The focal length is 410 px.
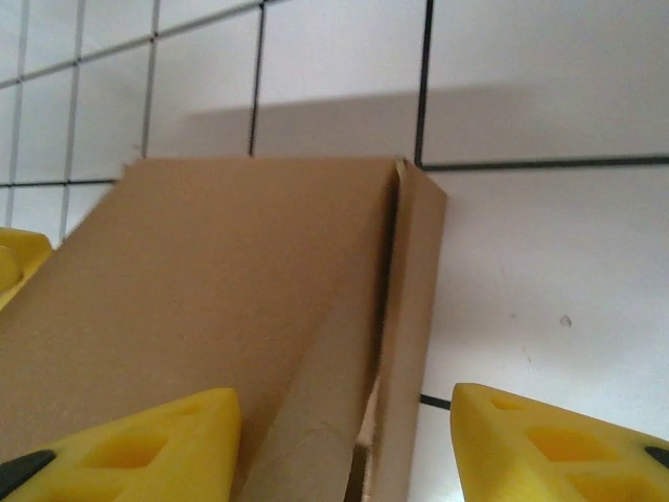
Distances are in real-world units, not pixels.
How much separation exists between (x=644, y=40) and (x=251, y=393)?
0.174 meters

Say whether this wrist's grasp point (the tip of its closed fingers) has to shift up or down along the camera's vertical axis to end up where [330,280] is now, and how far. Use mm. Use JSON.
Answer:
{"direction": "up", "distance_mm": 27}

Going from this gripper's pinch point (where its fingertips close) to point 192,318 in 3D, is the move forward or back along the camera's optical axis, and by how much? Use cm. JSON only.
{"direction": "forward", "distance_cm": 3.2}

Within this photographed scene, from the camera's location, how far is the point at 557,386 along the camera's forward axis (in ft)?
0.499

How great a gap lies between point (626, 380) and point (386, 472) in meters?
0.090

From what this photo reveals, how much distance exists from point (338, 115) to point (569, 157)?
0.106 meters

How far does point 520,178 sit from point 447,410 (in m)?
0.099

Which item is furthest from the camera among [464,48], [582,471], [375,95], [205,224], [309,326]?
[375,95]

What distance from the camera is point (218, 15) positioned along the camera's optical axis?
9.97 inches

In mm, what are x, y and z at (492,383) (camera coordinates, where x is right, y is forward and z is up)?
(63, 164, -51)

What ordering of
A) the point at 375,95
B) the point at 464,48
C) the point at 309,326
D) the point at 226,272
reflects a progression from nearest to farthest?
the point at 309,326
the point at 226,272
the point at 464,48
the point at 375,95

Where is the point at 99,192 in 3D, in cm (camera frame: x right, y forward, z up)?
(-17.8, 31.2, 4.7)

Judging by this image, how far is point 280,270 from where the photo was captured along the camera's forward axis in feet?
0.411

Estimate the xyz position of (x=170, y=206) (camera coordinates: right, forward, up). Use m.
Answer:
(-0.068, 0.171, 0.020)

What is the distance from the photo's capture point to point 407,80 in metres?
0.188

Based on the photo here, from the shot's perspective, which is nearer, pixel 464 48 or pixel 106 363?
pixel 106 363

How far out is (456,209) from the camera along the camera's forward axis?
0.572ft

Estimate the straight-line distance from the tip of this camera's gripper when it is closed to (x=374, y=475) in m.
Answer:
0.061

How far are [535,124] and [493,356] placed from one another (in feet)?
0.303

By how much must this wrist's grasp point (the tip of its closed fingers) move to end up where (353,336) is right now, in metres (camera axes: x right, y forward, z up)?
(0.004, 0.034, 0.010)

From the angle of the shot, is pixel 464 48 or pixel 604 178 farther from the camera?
pixel 464 48

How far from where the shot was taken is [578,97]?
0.153 metres

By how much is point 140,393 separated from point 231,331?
0.098 feet

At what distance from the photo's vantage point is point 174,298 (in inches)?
5.28

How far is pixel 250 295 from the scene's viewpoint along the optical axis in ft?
0.404

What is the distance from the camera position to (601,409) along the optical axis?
0.145 m

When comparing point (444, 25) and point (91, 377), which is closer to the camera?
point (91, 377)
